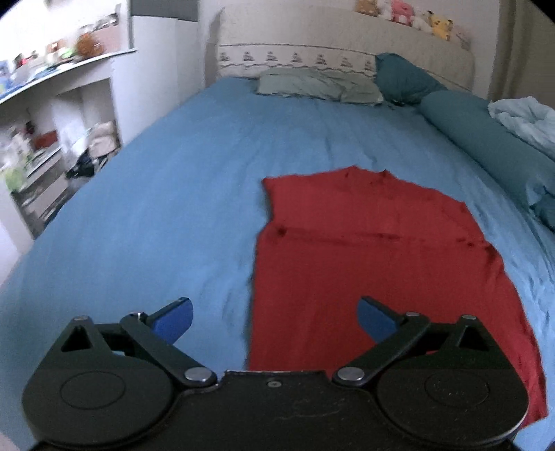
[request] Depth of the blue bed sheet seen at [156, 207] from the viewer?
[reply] I'd estimate 16.7 inches.
